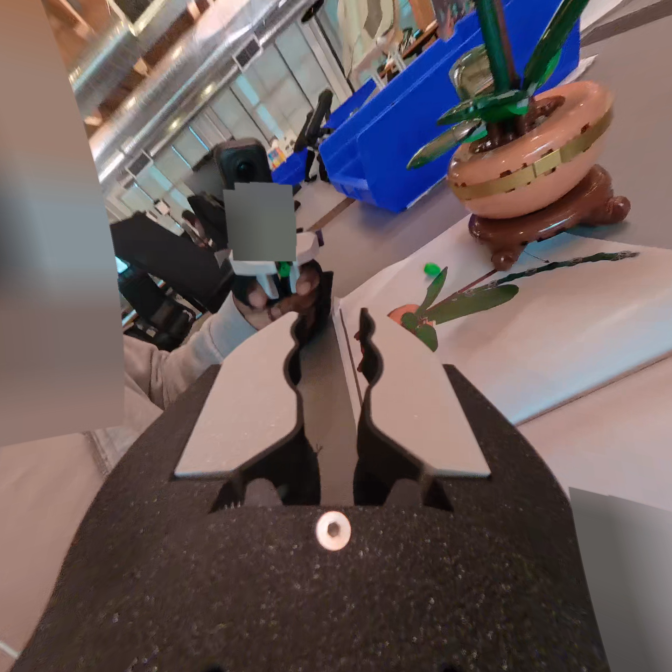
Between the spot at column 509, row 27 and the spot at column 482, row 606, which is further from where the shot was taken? the spot at column 509, row 27
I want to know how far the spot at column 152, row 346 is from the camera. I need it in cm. about 39.0 centimeters
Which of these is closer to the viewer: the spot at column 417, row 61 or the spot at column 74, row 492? the spot at column 74, row 492
